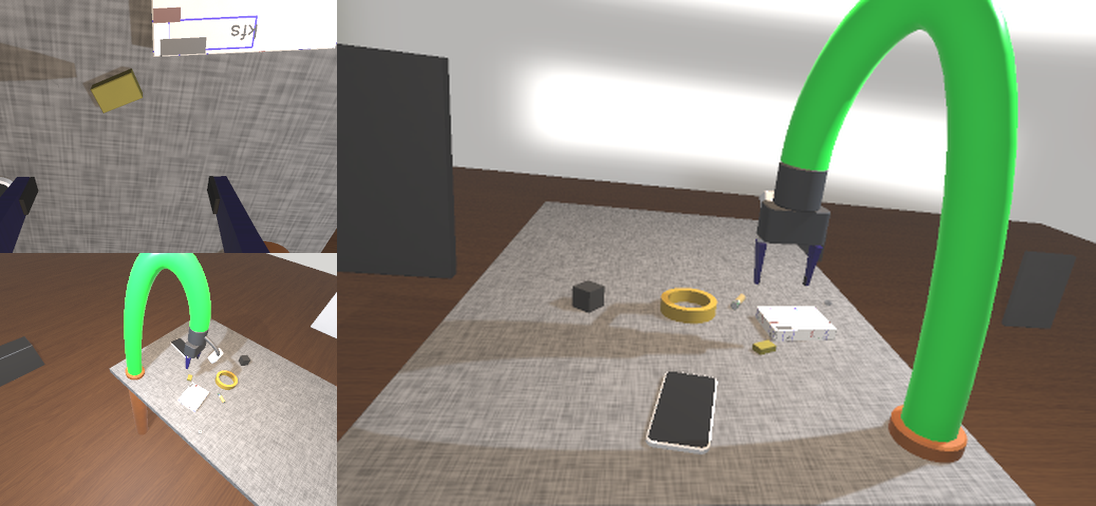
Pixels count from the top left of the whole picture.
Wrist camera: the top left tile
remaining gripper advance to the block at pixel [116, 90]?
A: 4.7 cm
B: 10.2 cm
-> B
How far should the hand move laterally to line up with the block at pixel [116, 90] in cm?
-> 1.0 cm left
